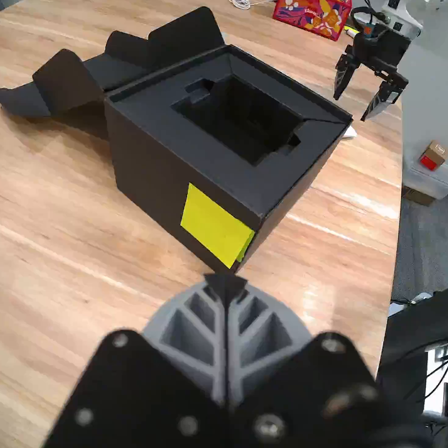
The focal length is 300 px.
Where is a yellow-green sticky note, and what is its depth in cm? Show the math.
Pixel: (215, 230)
Opposite edges: (184, 206), (244, 252)
Apparent size = sqrt((244 - 184)**2 + (252 - 206)**2) = 76 px
Physical size ~ 8.3 cm
Depth = focal length * physical size / apparent size = 300 * 8.3 / 76 = 32.8 cm
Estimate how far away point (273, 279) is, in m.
0.390
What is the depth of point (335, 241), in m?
0.446
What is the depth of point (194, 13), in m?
0.429
